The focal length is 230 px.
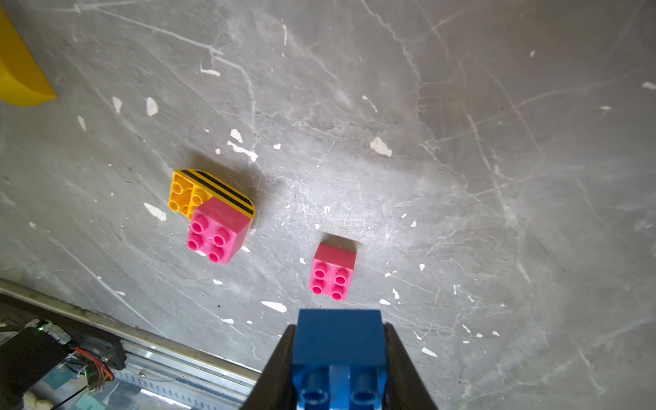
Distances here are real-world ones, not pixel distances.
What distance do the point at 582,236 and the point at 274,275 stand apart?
9.20 inches

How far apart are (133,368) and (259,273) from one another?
0.316 m

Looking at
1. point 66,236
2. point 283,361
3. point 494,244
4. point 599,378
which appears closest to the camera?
point 283,361

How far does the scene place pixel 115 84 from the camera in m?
0.169

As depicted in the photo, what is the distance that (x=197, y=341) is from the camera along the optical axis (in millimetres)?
295

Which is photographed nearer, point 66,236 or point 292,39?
point 292,39

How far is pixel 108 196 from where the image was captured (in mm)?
218

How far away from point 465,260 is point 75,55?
0.317 m

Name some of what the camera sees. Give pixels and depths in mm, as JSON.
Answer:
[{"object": "blue brick", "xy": [339, 340], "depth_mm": 79}]

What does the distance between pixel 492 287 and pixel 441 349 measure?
81 millimetres

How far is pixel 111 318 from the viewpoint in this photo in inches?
12.31

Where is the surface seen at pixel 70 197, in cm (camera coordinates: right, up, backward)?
(-26.2, 0.8, -22.9)

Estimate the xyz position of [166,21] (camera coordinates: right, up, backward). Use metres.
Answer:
(-0.106, 0.108, -0.145)

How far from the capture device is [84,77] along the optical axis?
171mm

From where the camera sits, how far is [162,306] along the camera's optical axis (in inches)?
10.93

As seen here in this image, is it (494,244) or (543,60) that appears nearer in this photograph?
(543,60)

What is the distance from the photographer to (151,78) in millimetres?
162

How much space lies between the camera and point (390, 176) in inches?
6.24
